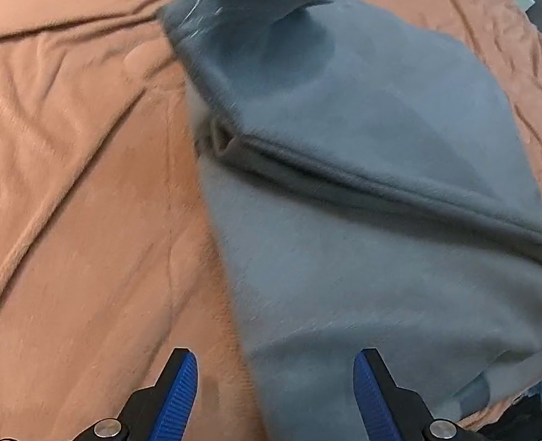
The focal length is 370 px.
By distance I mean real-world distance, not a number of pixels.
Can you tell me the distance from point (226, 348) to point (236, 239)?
0.05 m

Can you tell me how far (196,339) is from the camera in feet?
0.49

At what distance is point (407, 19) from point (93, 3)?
31.8 centimetres

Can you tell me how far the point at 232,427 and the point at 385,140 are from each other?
169mm

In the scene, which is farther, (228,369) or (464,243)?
(464,243)

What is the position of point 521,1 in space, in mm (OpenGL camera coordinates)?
(1085, 1003, -1142)

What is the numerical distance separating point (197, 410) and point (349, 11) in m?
0.30

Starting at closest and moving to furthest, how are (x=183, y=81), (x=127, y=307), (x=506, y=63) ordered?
(x=127, y=307)
(x=183, y=81)
(x=506, y=63)

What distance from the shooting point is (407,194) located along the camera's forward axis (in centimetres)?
17.7

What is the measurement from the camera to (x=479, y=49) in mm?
392

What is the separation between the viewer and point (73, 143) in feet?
0.55

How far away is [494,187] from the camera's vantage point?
23.0cm

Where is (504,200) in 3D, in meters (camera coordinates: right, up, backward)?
(0.167, 0.018, -0.228)

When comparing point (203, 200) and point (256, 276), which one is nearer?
point (256, 276)

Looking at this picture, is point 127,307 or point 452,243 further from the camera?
point 452,243

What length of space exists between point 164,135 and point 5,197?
89 millimetres

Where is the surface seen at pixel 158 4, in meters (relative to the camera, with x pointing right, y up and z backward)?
(-0.082, 0.162, -0.233)

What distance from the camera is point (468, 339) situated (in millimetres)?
166

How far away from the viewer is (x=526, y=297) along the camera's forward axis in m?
0.19

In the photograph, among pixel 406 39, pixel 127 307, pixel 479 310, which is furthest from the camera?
pixel 406 39

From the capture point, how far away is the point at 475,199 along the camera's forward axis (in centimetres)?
18.7

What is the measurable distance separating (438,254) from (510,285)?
0.195 ft

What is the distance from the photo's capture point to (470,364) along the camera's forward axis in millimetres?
167
